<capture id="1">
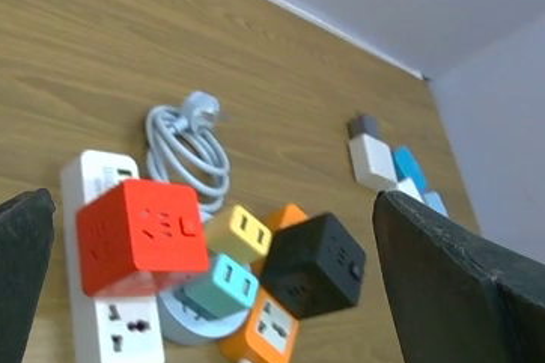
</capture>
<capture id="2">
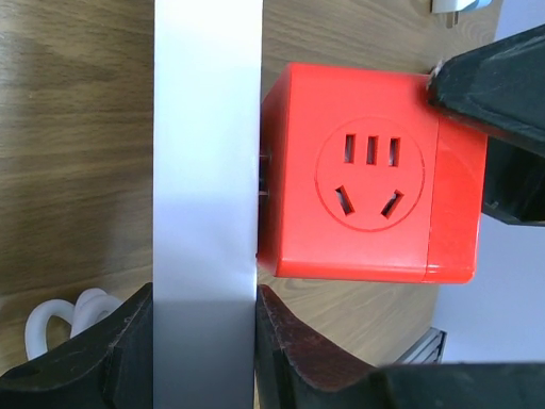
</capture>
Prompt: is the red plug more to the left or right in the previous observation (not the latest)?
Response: left

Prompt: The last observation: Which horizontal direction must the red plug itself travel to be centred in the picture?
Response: left

